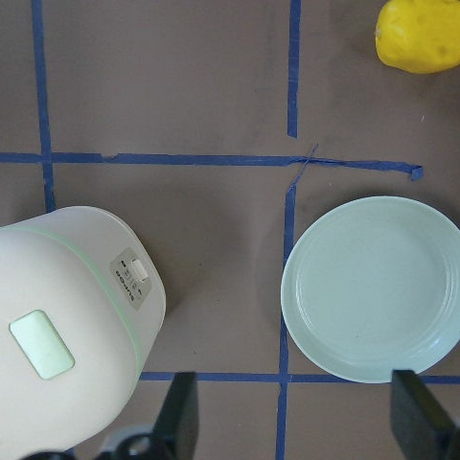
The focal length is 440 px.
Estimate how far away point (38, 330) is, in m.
0.288
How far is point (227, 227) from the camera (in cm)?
46.2
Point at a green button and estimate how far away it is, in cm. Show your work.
Location: (45, 350)
Edges: (24, 317), (60, 373)
Span in the image = √((60 − 24)² + (373 − 317)²) = 67 px
True span ≈ 4.4 cm
Depth = focal length × true span ÷ span in the image = 440 × 4.4 ÷ 67 = 28.9 cm
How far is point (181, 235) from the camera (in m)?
0.464
